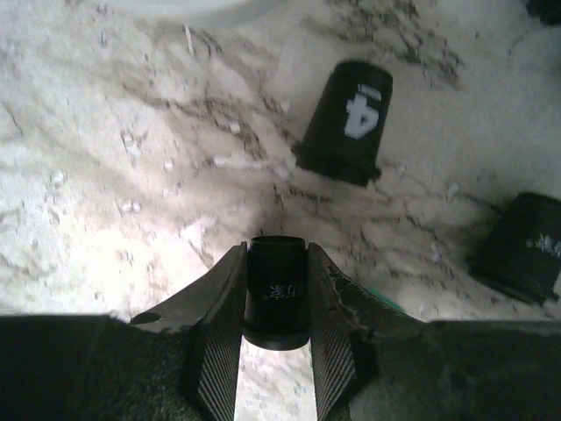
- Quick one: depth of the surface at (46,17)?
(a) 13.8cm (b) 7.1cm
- (a)
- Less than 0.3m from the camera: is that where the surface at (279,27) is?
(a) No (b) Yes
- (b)
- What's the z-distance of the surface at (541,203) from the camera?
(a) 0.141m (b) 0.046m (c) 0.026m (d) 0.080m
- (a)
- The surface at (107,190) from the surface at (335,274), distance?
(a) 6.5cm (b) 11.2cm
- (b)
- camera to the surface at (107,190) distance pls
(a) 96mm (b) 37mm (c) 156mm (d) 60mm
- (c)
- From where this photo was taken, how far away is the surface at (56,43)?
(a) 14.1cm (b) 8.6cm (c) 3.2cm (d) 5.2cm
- (a)
